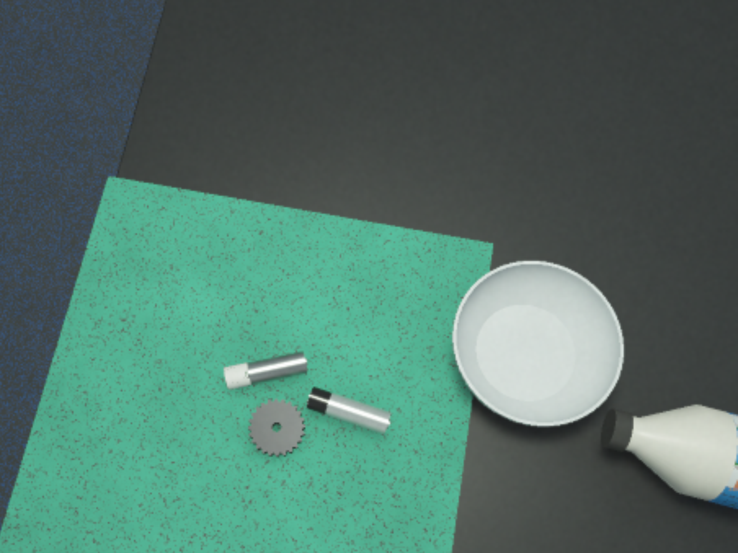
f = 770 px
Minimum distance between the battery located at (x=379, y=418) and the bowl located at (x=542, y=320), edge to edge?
Roughly 6.2cm.
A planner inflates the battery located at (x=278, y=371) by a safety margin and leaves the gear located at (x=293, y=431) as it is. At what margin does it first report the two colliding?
Roughly 1.5cm.
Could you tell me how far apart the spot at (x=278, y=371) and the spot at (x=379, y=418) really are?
Roughly 8.8cm.
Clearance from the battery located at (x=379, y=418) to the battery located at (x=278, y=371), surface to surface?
Roughly 1.2cm.
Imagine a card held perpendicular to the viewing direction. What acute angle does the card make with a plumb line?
Roughly 71 degrees.
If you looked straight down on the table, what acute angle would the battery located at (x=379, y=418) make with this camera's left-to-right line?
Roughly 18 degrees.
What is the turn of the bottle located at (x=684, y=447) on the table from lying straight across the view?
Roughly 14 degrees.
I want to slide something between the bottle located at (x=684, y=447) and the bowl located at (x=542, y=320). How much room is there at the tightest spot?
Roughly 1.0cm.
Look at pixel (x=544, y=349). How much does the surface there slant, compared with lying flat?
Roughly 0 degrees.
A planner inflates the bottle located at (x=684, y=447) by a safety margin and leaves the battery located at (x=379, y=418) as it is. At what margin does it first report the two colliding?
Roughly 16.1cm.
